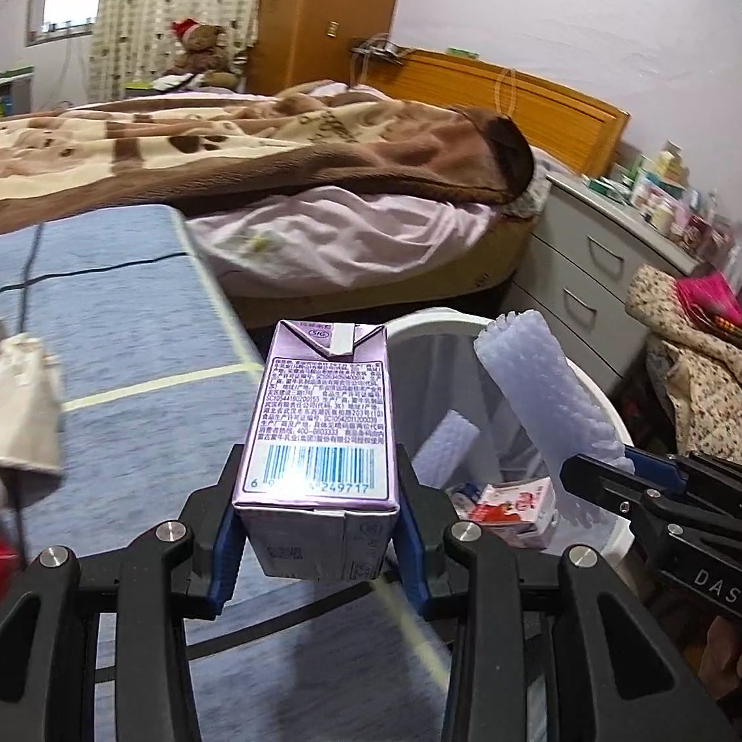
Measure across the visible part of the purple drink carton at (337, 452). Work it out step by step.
Actual size ≈ 3.6 cm
Edges: (244, 449), (395, 455)
Apparent size = sqrt((395 - 244)^2 + (455 - 449)^2) = 151 px
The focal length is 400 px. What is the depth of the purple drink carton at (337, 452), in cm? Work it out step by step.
Distance from the camera = focal length * actual size / apparent size = 400 * 3.6 / 151 = 9.5 cm
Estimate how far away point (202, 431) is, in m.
0.216
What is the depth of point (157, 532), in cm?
7.4
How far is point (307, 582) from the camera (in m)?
0.162
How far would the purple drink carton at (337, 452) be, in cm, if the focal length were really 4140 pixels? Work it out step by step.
Distance from the camera = focal length * actual size / apparent size = 4140 * 3.6 / 151 = 98.7 cm
